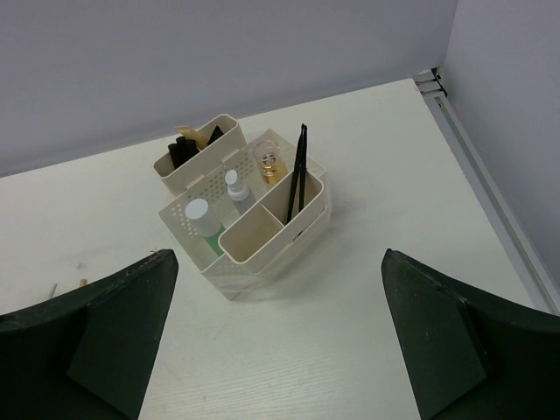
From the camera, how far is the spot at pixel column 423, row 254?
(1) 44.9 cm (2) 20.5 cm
(1) 44.9 cm

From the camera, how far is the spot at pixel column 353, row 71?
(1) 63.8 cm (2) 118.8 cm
(1) 63.8 cm

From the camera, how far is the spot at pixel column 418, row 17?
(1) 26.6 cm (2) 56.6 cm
(2) 56.6 cm

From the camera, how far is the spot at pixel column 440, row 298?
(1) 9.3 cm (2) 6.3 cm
(1) 9.3 cm

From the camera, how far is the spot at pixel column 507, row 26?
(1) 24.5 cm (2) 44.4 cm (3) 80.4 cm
(2) 44.4 cm

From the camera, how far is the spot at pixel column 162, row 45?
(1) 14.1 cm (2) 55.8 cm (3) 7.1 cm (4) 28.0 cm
(2) 55.8 cm

